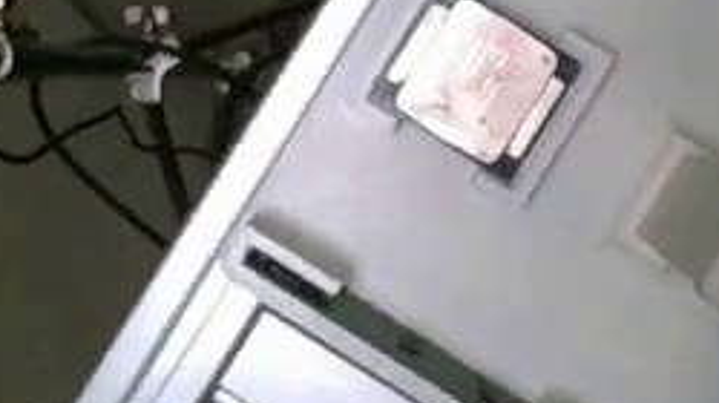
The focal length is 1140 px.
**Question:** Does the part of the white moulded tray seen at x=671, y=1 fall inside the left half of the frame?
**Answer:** No

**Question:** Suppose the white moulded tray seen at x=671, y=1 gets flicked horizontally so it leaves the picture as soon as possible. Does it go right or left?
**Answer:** Right

